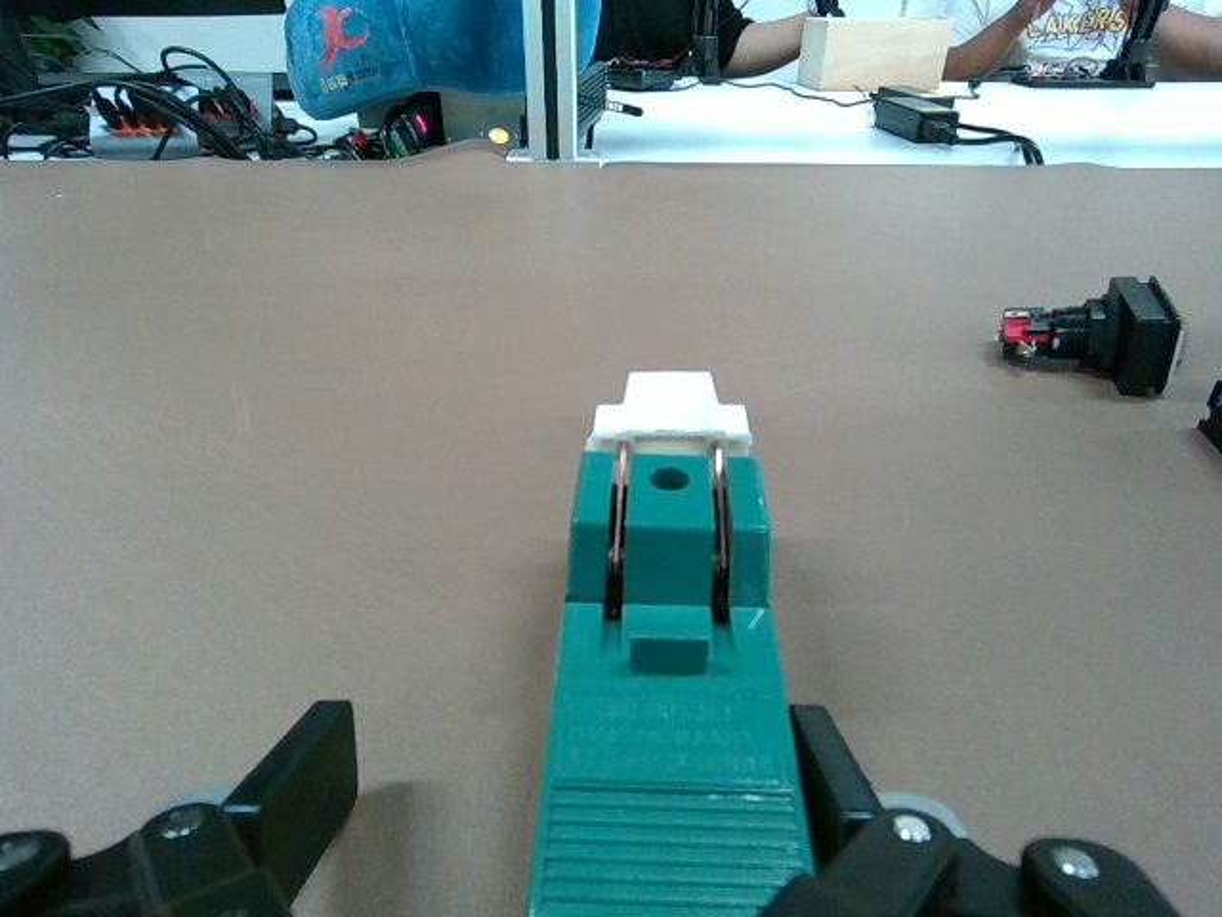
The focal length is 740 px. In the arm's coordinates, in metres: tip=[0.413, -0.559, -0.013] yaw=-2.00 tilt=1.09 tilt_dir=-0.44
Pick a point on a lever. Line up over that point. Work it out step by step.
Lever: at (669, 415)
Spot straight below the gripper: (570, 746)
Gap right in the image ~ 0.023 m
Gap up in the image ~ 0.056 m
Image right, in the arm's axes = (cos(yaw), sin(yaw)) = (cos(-2.00), sin(-2.00)) = (-0.416, -0.909)
Image up, in the arm's axes = (-sin(yaw), cos(yaw)) = (0.909, -0.416)
Move = gap right * image right + gap up * image up = 0.023 * (-0.416, -0.909) + 0.056 * (0.909, -0.416) = (0.041, -0.044) m
Target = tip + move = (0.413, -0.559) + (0.041, -0.044) = (0.454, -0.603) m
Distance to move = sqrt(0.041**2 + (-0.044)**2) = 0.060 m
Lined up before the move (within 0.02 m)? 0.060 >= 0.02, so no
